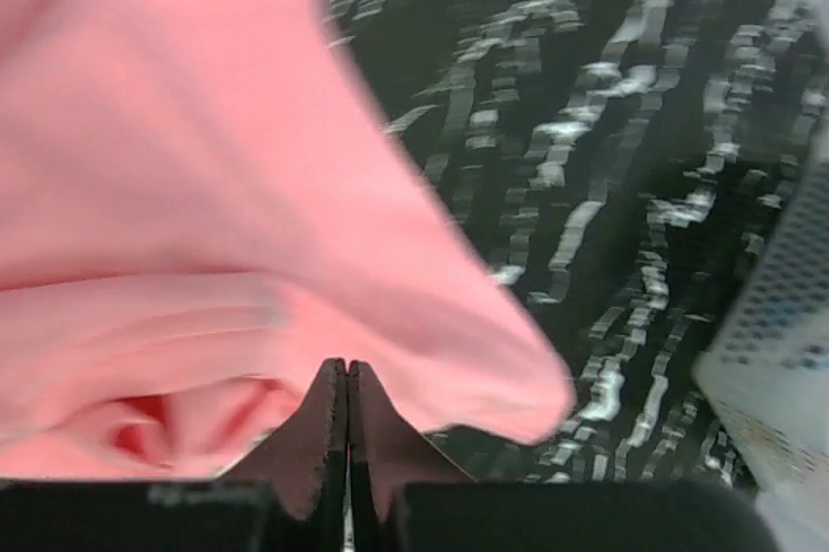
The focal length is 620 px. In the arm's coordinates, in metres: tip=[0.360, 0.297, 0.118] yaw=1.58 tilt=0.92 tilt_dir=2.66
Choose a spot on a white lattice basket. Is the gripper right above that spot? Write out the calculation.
White lattice basket: at (773, 375)
Spot straight below the gripper: (246, 341)
Error right in the image ≈ 0.348 m
Error up in the image ≈ -0.055 m
Image right, in the arm's axes = (cos(yaw), sin(yaw)) = (cos(1.58), sin(1.58)) = (-0.009, 1.000)
Image up, in the arm's axes = (-sin(yaw), cos(yaw)) = (-1.000, -0.009)
Move = error right * image right + error up * image up = 0.348 * (-0.009, 1.000) + (-0.055) * (-1.000, -0.009) = (0.052, 0.348) m
New position = tip + move = (0.360, 0.297) + (0.052, 0.348) = (0.412, 0.645) m
Length of the move = sqrt(0.052^2 + 0.348^2) = 0.352 m
Lined up (within 0.02 m)? 0.352 >= 0.02, so no
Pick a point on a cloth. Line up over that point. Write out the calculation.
Cloth: at (132, 202)
Spot straight below the gripper: (246, 341)
Error right in the image ≈ -0.033 m
Error up in the image ≈ 0.045 m
Image right, in the arm's axes = (cos(yaw), sin(yaw)) = (cos(1.58), sin(1.58)) = (-0.009, 1.000)
Image up, in the arm's axes = (-sin(yaw), cos(yaw)) = (-1.000, -0.009)
Move = error right * image right + error up * image up = -0.033 * (-0.009, 1.000) + 0.045 * (-1.000, -0.009) = (-0.045, -0.033) m
New position = tip + move = (0.360, 0.297) + (-0.045, -0.033) = (0.315, 0.264) m
Length of the move = sqrt((-0.045)^2 + (-0.033)^2) = 0.056 m
Already lined up (within 0.02 m)? 0.056 >= 0.02, so no
